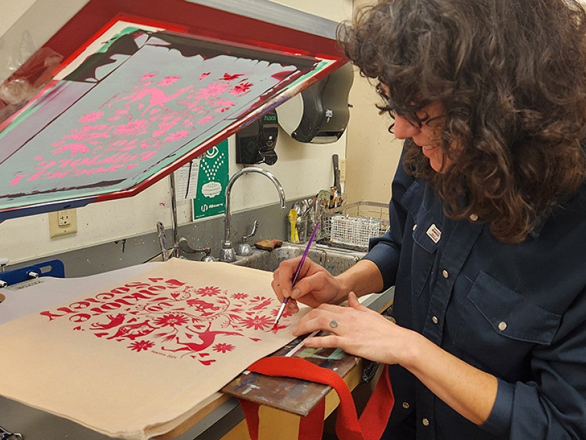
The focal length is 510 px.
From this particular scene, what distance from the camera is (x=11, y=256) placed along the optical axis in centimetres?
131

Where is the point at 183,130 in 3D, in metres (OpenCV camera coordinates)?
(-0.20, -0.16, 0.94)

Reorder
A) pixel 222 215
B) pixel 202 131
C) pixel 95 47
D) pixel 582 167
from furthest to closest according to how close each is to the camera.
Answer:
pixel 222 215, pixel 202 131, pixel 582 167, pixel 95 47

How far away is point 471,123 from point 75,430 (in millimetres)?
742

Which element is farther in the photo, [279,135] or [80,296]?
[279,135]

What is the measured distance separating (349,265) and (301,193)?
0.63 metres

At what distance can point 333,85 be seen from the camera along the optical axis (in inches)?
86.5

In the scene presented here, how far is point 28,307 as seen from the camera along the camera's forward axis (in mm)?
923

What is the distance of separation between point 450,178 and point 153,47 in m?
0.43

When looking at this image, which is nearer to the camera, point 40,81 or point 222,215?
point 40,81

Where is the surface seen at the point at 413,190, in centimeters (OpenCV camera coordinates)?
(26, -6, 106)

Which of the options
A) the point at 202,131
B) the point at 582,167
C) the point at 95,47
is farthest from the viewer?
the point at 202,131

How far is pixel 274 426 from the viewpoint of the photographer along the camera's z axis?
1148 mm

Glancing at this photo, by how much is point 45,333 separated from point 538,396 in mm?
767

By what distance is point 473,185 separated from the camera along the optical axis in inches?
27.3

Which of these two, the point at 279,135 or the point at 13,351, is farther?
the point at 279,135

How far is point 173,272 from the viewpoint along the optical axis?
117 centimetres

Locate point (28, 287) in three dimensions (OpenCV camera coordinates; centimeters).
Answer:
(-49, 12, 99)

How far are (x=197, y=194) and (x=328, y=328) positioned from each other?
46.4 inches

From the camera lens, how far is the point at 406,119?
69 centimetres

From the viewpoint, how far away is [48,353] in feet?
2.52

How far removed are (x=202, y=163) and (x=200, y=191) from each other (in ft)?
0.33

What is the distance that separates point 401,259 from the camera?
108cm
